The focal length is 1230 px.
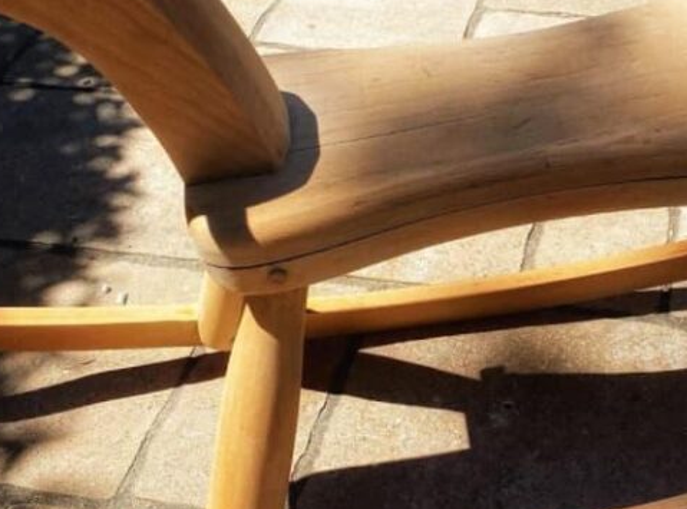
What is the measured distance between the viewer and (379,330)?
5.80 ft

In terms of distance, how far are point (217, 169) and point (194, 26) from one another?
0.53 ft

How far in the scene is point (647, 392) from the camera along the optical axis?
1.64 m

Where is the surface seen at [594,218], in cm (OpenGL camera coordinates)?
(40, 6, -193)

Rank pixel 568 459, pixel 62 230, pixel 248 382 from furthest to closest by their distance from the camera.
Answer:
pixel 62 230 → pixel 568 459 → pixel 248 382

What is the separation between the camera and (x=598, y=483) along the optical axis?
5.03 feet

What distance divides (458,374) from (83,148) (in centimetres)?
86

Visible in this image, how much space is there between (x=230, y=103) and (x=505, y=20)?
135 centimetres

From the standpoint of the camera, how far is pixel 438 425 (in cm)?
164

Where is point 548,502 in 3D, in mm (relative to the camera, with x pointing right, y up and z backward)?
(255, -308, -1523)

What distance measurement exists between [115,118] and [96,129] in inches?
1.7

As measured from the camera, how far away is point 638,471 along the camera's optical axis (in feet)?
5.06

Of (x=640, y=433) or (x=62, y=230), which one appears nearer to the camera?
(x=640, y=433)

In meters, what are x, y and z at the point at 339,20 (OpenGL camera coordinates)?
(-0.01, 0.47, -2.44)

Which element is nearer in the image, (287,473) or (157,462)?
(287,473)

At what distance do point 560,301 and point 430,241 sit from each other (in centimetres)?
53

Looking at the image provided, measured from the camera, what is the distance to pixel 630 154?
121 cm

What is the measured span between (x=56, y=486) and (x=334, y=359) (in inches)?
15.6

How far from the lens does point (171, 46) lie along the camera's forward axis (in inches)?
43.8

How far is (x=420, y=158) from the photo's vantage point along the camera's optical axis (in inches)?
48.5

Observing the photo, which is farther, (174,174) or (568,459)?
(174,174)

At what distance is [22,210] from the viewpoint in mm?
2079

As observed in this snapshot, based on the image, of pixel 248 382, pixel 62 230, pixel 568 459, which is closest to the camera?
pixel 248 382
